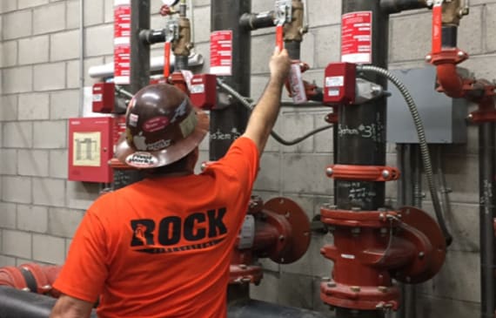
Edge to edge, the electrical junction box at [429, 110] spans 0.35 metres.
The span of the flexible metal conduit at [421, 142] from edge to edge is 0.02 metres.
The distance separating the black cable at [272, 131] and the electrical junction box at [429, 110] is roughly 0.61 metres.
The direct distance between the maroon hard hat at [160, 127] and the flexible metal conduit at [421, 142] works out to 1.03 metres.
